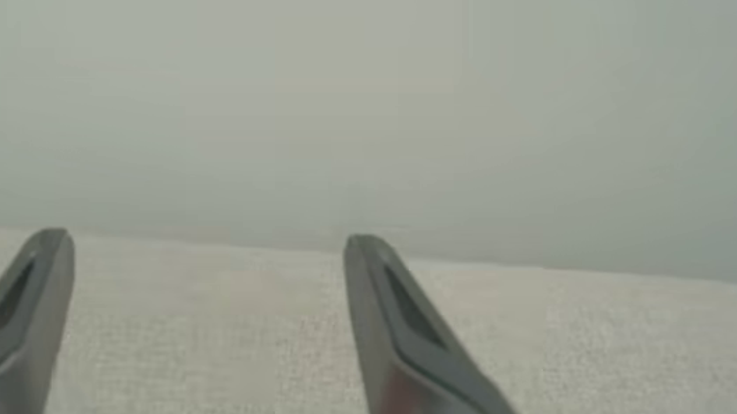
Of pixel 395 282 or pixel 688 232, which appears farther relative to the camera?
pixel 688 232

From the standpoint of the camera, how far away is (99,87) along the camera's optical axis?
2.085 ft

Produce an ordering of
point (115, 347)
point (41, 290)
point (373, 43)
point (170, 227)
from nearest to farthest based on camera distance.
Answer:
point (41, 290)
point (115, 347)
point (373, 43)
point (170, 227)

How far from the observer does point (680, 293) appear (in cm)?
49.0

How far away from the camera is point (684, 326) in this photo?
446mm

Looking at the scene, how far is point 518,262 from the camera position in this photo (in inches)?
27.36

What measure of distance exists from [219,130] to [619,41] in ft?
1.114

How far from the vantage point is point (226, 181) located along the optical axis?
674 millimetres

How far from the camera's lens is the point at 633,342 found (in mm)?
422

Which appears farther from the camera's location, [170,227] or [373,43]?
[170,227]

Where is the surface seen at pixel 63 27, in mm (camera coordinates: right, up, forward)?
(-288, 174, 611)

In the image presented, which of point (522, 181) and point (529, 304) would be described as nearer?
point (529, 304)

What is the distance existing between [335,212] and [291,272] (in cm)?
23.0

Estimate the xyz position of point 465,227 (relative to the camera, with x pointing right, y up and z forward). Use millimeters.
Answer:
(85, -19, 682)

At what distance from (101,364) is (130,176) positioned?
37.6 centimetres

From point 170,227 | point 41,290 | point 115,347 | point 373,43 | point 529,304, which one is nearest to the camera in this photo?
point 41,290

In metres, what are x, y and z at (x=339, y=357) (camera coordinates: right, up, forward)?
(-0.016, -0.079, 0.370)

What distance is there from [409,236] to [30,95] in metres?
0.404

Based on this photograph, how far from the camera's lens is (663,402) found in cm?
37.5

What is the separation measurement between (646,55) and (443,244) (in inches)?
8.99

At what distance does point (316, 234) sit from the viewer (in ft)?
2.279

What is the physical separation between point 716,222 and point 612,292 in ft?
0.799

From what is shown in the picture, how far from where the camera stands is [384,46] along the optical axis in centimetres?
61.0
